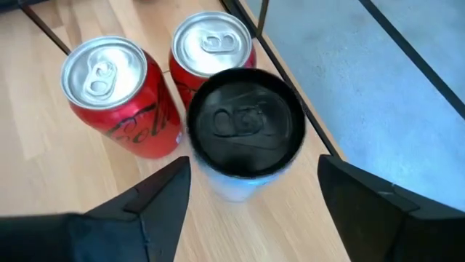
how far do I still have to push forward to be even with the shelf board at 36,138
Use inches. Reply in plain English.
=> Approx. 7.1 inches.
Gripper needs to go left or right to reach the shelf board at 36,138? Reply in plain English.
=> Left, I think.
